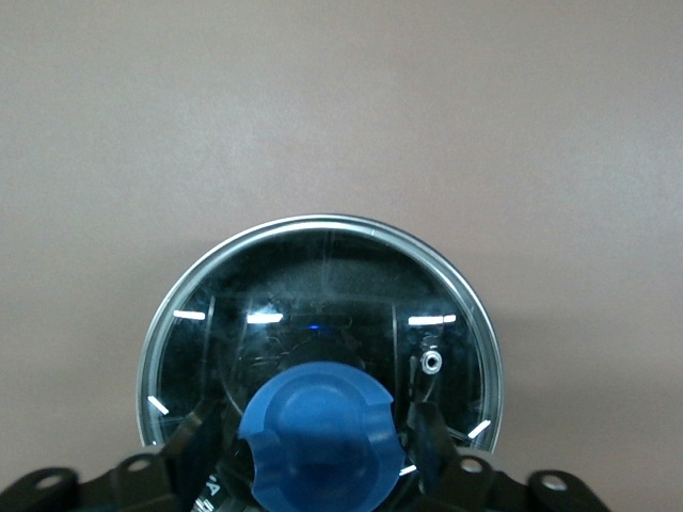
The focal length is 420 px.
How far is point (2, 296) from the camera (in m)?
0.267
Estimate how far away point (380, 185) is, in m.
0.271
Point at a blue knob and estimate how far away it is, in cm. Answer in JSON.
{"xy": [316, 427], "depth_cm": 14.8}
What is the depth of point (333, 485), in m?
0.148
